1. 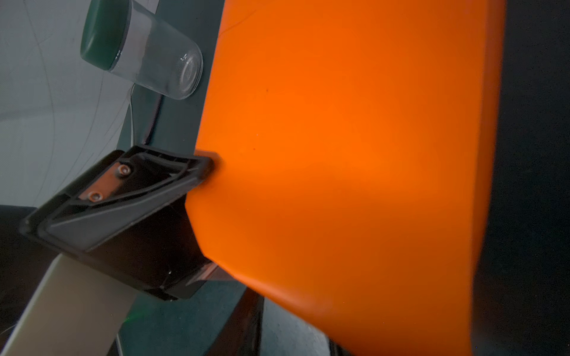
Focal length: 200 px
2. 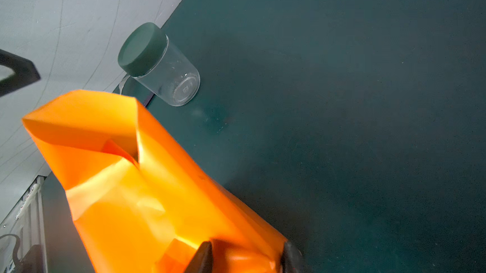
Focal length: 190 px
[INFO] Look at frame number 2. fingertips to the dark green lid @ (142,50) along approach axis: 0.24 metres
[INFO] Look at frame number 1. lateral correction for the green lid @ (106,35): left by 0.20 metres
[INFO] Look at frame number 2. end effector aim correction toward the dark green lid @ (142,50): left by 0.15 metres, up by 0.08 metres
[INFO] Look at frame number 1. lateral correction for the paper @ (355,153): right by 0.02 metres
